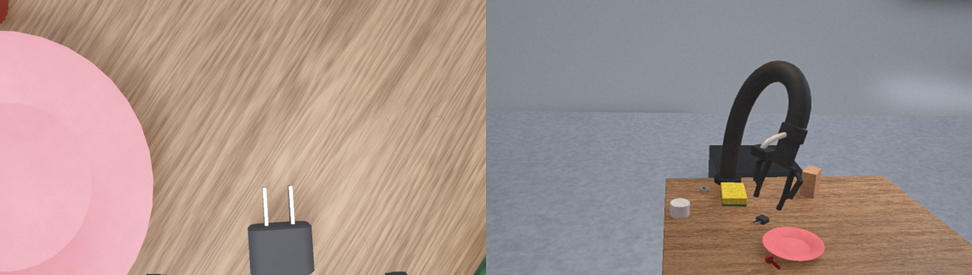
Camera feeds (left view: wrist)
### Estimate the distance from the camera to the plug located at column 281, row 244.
0.185 m

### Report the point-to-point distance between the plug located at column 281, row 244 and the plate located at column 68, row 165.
0.111 m

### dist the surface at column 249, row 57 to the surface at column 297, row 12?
0.034 m

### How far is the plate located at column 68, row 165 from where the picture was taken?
0.194 m

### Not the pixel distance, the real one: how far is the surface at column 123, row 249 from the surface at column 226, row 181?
0.058 m

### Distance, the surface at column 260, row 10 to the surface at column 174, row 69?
0.054 m

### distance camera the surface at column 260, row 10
0.205 m

